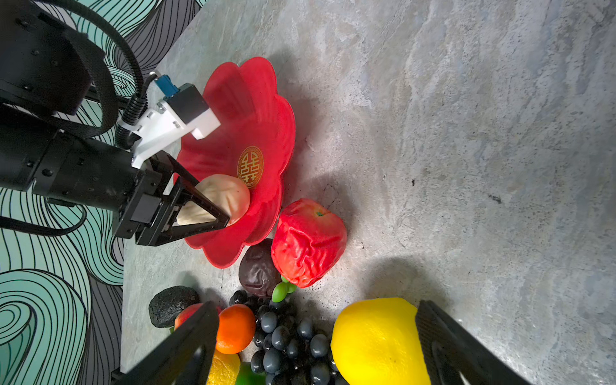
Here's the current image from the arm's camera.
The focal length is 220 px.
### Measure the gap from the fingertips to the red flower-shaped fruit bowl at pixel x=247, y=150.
I estimate 28.1 cm.

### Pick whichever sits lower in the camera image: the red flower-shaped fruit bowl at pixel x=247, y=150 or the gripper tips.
In the camera image, the gripper tips appear lower than the red flower-shaped fruit bowl at pixel x=247, y=150.

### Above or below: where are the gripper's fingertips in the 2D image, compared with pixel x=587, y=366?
The gripper's fingertips appear above pixel x=587, y=366 in the 2D image.

